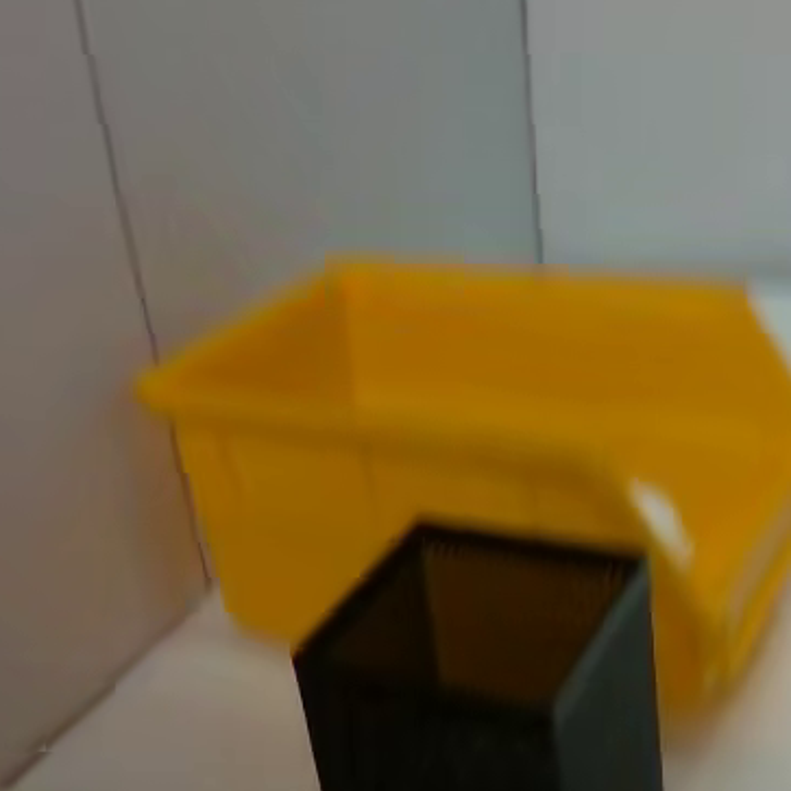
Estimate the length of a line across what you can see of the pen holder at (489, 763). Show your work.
Actual size ≈ 10.0 cm
Edges: (314, 754), (660, 733)
Size in the image = sqrt((660 - 314)^2 + (754 - 733)^2) = 347 px
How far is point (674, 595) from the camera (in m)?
0.41
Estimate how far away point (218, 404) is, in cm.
46.3
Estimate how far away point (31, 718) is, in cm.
47.6
